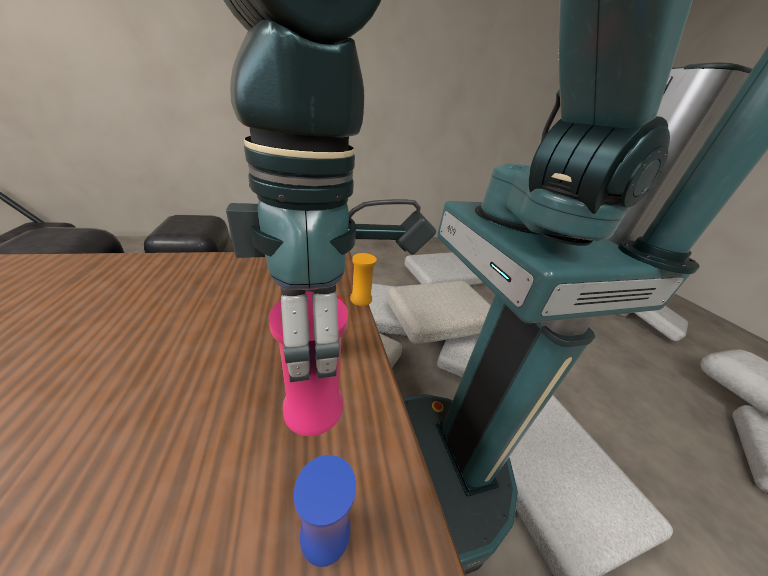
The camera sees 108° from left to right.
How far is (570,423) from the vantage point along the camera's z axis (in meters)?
1.285

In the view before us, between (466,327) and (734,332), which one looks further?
(734,332)

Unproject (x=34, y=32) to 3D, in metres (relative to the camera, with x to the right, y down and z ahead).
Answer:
(-2.249, -1.644, 1.785)

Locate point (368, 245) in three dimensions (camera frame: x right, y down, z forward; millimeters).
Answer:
(-167, -457, 2981)

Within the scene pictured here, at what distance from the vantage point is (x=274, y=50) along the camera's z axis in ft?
0.357

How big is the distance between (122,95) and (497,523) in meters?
3.332

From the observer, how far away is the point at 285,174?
139mm

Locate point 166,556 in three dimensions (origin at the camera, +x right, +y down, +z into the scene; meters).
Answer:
(-0.249, 0.308, 0.318)

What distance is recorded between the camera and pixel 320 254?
0.511 feet

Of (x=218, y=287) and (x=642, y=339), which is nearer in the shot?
(x=218, y=287)

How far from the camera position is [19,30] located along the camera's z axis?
176.5 cm

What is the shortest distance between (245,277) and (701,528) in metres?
1.943

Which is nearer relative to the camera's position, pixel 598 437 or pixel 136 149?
pixel 598 437

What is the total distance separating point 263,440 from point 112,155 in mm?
2957

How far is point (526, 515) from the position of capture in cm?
100.2

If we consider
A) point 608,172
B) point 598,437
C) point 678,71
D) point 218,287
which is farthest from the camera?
point 598,437

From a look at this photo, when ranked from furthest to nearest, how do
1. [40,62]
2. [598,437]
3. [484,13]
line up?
[484,13]
[40,62]
[598,437]

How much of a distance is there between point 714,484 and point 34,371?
2.348 m

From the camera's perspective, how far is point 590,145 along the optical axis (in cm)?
26.8

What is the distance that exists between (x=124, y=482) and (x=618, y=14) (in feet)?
2.332

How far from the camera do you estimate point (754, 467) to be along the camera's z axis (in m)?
1.283

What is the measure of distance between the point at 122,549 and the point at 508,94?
3596mm

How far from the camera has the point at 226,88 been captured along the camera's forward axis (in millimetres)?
2168
